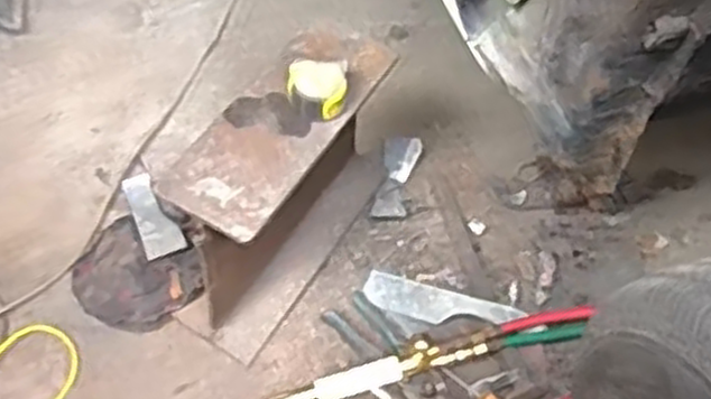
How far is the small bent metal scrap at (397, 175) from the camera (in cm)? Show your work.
Edge pixels: (405, 137), (388, 219)
Actual span ≈ 12.2 cm
Apparent span = sqrt((405 - 388)^2 + (219 - 137)^2) = 84 px
Focal length ≈ 850 px
Depth = focal length * actual span / apparent span = 850 * 12.2 / 84 = 123.5 cm
